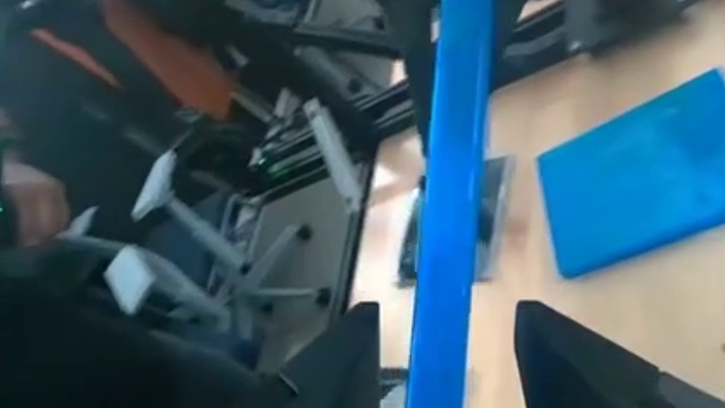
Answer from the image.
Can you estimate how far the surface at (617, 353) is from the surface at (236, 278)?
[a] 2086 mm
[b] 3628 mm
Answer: a
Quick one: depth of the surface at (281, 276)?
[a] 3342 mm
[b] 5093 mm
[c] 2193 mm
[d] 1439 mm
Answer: c
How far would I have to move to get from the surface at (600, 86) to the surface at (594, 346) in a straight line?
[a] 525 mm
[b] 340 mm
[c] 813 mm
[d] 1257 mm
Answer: a
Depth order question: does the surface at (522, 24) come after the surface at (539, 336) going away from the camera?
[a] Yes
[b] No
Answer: a
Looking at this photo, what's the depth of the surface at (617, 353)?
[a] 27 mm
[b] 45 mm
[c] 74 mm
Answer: c
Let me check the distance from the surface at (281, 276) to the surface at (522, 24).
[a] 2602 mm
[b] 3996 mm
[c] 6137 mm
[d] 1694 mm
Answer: d
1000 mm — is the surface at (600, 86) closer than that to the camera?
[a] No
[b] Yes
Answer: b
